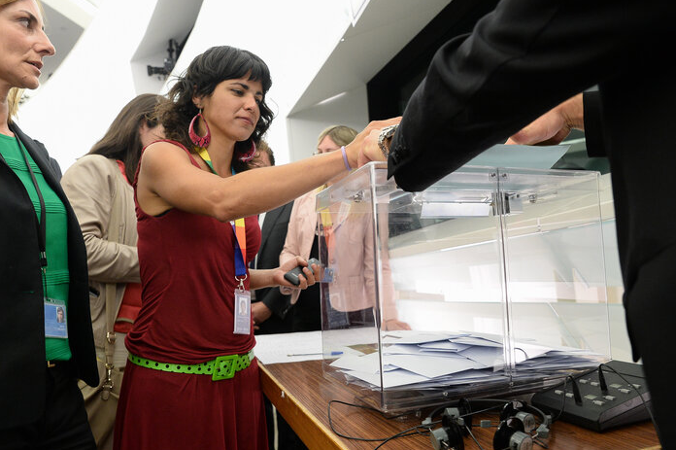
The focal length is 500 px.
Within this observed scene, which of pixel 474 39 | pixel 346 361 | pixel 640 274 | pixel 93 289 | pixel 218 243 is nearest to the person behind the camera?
pixel 640 274

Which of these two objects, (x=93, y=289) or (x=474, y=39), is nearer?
(x=474, y=39)

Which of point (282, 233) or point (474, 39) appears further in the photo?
point (282, 233)

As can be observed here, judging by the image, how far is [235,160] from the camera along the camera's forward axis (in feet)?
4.92

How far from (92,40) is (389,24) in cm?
841

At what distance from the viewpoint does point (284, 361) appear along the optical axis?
136cm

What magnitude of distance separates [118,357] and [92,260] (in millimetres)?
293

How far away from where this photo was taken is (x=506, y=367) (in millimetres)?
826

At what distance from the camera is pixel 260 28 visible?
4029 millimetres

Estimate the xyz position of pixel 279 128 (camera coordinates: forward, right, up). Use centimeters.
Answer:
(395, -46, 75)

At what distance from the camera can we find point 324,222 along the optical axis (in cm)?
112

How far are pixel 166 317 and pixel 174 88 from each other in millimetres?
649

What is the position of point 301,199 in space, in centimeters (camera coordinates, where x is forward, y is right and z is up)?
(238, -17, 12)

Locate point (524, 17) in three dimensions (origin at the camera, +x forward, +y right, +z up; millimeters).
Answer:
(397, 146, 162)

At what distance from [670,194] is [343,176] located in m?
0.66

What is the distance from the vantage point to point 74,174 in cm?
159

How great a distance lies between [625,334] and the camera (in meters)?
1.29

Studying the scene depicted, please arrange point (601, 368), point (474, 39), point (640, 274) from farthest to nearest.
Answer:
point (601, 368) → point (474, 39) → point (640, 274)

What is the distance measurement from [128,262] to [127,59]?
765 centimetres

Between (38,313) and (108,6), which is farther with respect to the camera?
(108,6)

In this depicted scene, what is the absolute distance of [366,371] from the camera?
32.8 inches

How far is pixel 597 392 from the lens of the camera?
75cm

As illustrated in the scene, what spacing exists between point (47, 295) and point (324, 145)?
1600mm
